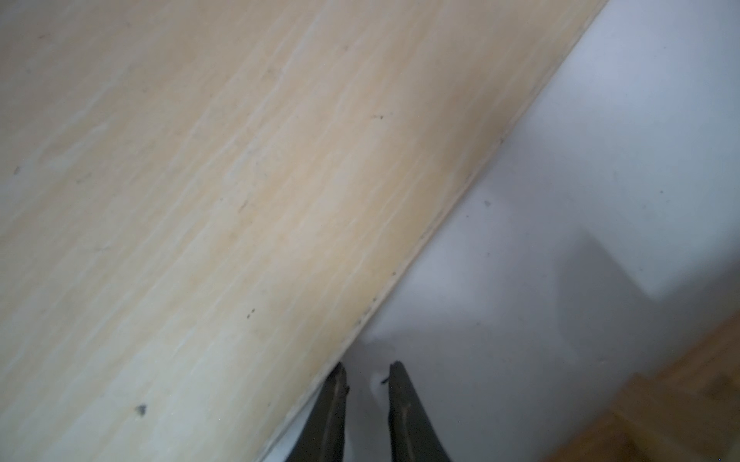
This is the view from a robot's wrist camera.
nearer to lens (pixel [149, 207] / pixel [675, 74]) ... Pixel [149, 207].
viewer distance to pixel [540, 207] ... 11 centimetres.
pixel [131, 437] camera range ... 8 centimetres.
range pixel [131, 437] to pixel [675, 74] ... 27 centimetres.
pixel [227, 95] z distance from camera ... 10 centimetres.
